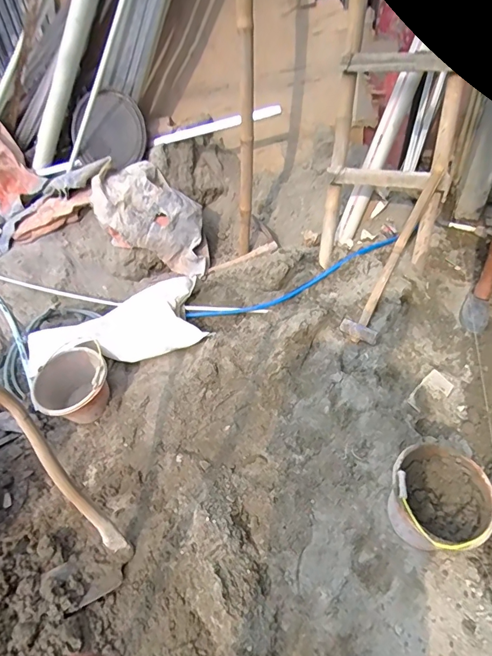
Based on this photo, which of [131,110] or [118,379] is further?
[131,110]

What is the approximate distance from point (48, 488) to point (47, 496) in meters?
0.034

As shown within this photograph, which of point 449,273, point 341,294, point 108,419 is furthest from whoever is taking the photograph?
point 449,273

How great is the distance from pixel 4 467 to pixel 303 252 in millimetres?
1554

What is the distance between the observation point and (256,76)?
215.6 centimetres

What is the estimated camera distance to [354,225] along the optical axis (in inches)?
84.27

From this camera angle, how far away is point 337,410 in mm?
1508

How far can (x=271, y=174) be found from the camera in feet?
8.201

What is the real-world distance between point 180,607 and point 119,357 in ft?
3.208

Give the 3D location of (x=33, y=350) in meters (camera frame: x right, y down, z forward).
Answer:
(-0.904, 0.097, 1.833)

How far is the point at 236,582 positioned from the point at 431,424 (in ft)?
2.776

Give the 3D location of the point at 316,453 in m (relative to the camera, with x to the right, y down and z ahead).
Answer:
(0.249, 0.444, 1.527)

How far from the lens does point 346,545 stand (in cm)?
126.8

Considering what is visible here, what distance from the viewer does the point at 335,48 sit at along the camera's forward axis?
81.62 inches

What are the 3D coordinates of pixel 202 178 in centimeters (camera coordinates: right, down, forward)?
(-24.1, -83.5, 239.9)

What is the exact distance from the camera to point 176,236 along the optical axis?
2235 mm

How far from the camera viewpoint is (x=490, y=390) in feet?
5.343

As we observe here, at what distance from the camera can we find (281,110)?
2226 mm

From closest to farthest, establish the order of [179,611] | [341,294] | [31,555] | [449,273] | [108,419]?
[179,611] < [31,555] < [108,419] < [341,294] < [449,273]

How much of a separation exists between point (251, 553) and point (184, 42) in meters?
2.230

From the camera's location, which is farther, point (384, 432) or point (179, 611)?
point (384, 432)

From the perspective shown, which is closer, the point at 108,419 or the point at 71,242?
the point at 108,419

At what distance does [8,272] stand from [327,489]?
5.957ft
